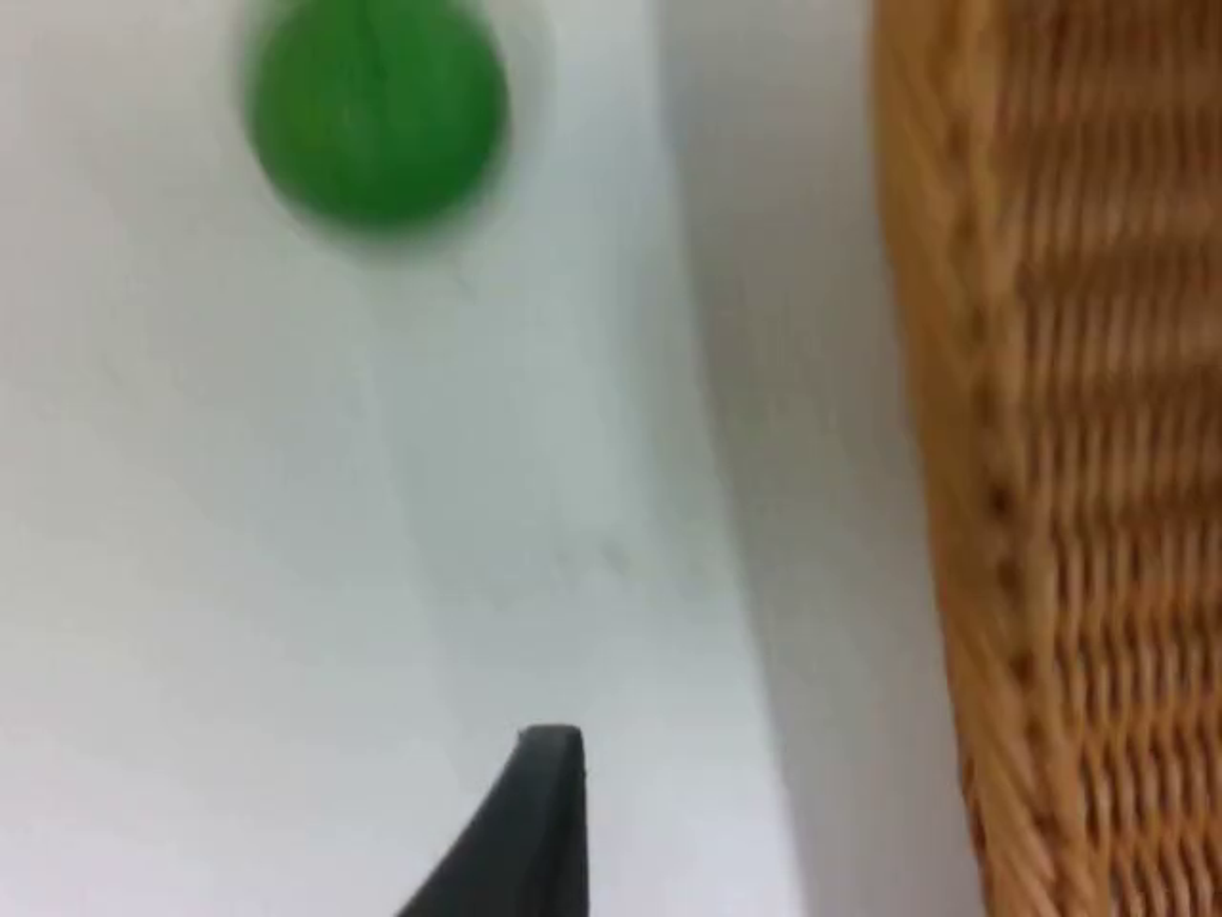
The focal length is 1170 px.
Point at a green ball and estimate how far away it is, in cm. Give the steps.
Location: (379, 113)
Edge pixels: (245, 118), (506, 118)
Size in the image = 506 - 245 = 261 px
Real size ≈ 4.6 cm
Depth = focal length * real size / size in the image = 1170 * 4.6 / 261 = 20.6 cm
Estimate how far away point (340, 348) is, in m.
0.225
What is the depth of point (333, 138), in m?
0.200
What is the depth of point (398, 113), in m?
0.199
